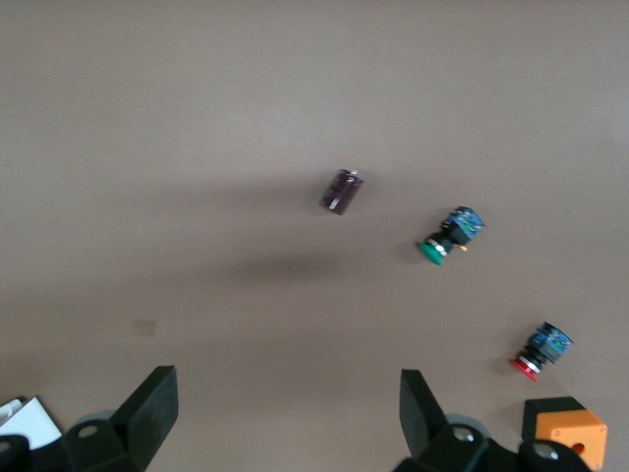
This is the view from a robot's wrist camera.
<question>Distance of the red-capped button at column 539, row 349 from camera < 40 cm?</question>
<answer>no</answer>
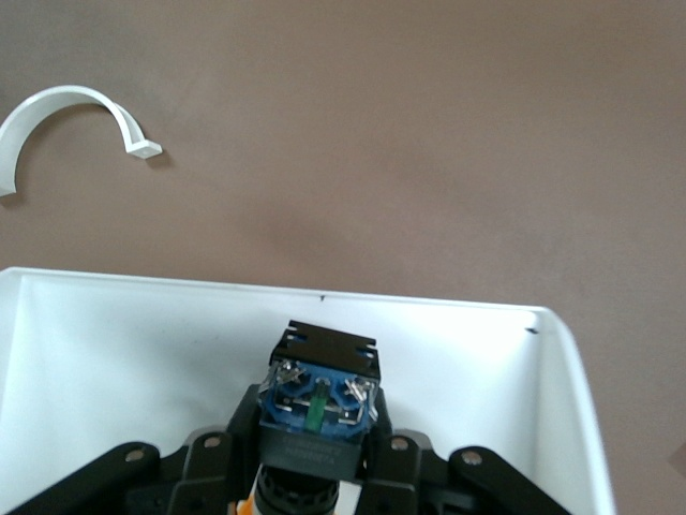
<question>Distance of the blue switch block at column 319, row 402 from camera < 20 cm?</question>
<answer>yes</answer>
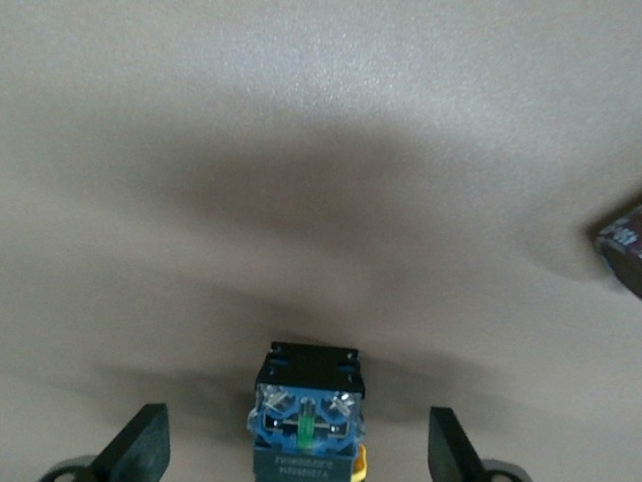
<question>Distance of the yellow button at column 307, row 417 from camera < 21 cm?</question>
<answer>yes</answer>
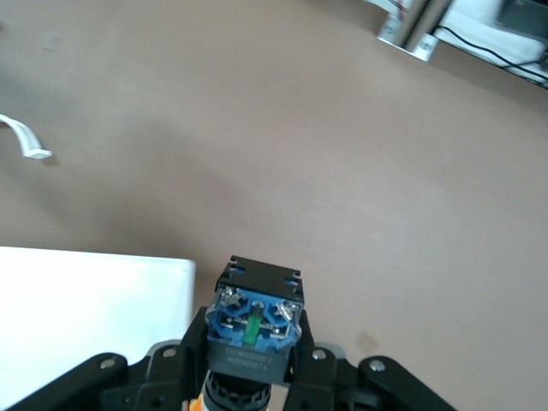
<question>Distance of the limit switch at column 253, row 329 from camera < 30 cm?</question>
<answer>yes</answer>
